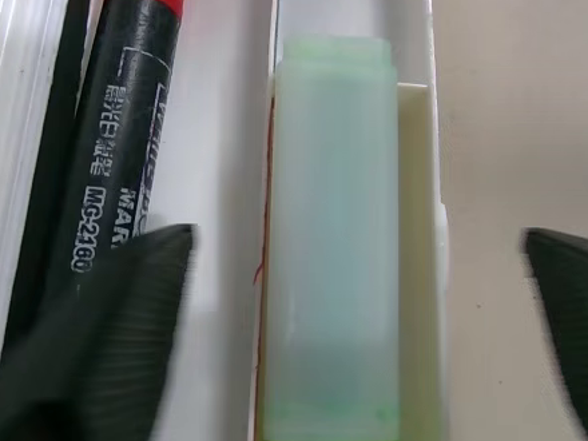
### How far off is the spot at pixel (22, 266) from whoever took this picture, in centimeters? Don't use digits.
twelve centimetres

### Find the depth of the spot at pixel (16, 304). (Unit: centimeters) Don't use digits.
eleven centimetres

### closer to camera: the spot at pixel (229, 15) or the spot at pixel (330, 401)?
the spot at pixel (330, 401)

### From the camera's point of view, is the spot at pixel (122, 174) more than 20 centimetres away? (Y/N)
N

